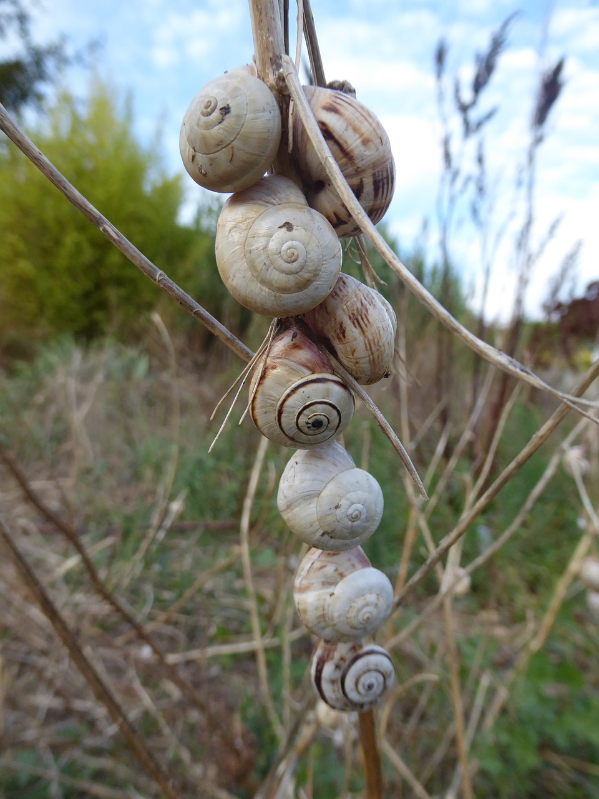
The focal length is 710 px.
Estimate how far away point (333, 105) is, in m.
0.082
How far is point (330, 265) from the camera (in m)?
0.079
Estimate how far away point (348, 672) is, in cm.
9.7
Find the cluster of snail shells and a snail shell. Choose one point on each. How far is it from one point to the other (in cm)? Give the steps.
Cluster of snail shells: pixel (299, 364), depth ≈ 8.4 cm
Snail shell: pixel (350, 156), depth ≈ 8.2 cm
Difference in the image plane ≈ 2.4 cm
Depth difference = 8.4 - 8.2 = 0.2 cm
Straight-line distance = √(difference in the image plane² + depth difference²) = √(2.4² + 0.2²) = 2.4 cm
